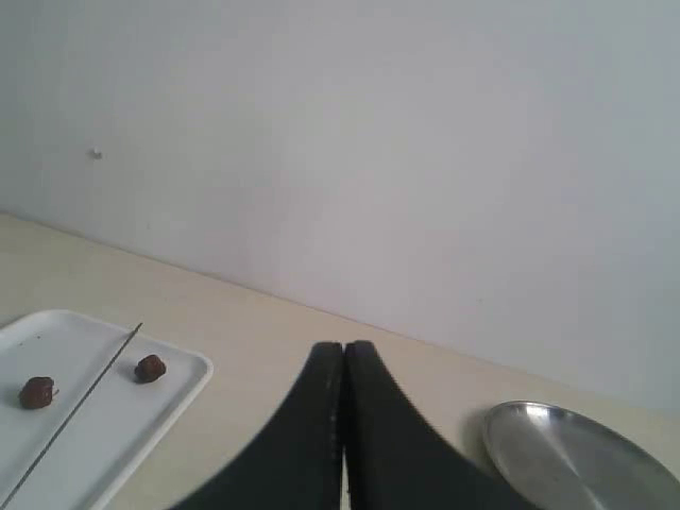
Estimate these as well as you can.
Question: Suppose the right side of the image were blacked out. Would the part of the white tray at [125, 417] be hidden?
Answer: no

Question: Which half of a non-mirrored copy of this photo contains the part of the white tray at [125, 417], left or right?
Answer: left

